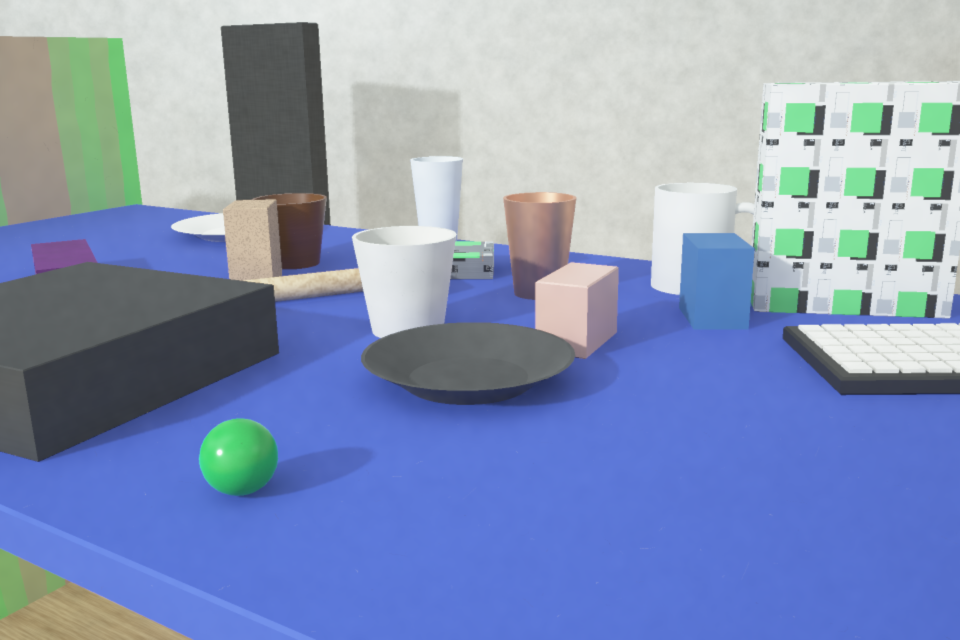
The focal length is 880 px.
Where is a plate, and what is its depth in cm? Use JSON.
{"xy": [468, 361], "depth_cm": 70.3}
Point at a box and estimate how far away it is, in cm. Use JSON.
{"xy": [857, 199], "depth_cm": 79.8}
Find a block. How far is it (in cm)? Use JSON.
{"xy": [579, 305], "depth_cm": 70.6}
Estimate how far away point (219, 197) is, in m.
3.341
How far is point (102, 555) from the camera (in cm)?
44.4
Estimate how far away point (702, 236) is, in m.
0.822
